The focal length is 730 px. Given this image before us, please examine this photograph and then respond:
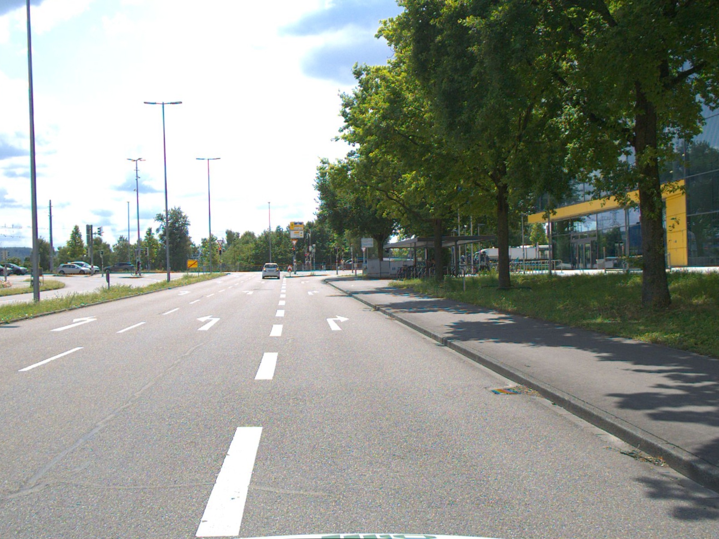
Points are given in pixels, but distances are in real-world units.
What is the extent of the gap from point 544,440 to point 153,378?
18.8ft

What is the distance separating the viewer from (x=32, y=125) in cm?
2383

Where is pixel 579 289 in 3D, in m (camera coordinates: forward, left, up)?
(24.95, -7.52, -0.65)

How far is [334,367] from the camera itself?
11211 millimetres

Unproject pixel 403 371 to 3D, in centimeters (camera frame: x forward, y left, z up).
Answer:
(1078, -65, -144)

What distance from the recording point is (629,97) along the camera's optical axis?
15.6 m

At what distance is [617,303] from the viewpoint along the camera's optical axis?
18976mm

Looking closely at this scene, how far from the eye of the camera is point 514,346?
12.6m

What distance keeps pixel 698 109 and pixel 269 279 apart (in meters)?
54.6

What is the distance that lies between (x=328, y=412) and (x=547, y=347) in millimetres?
5677

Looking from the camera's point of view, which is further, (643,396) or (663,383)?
(663,383)

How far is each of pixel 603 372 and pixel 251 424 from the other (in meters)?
4.90

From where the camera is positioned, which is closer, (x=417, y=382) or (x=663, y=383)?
(x=663, y=383)

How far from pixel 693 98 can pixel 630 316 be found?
7.20 meters

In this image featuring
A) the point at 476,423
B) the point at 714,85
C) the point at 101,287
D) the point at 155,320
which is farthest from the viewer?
the point at 101,287

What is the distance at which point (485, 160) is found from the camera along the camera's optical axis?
88.3ft

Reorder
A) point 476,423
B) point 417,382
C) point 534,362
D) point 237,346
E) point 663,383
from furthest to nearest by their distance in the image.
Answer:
1. point 237,346
2. point 534,362
3. point 417,382
4. point 663,383
5. point 476,423

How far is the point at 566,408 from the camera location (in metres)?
8.05

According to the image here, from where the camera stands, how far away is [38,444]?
246 inches

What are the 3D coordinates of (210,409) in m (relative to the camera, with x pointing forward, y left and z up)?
(7.88, 1.63, -1.46)

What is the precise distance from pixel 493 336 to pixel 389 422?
290 inches

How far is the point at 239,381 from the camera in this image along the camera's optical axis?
9864mm
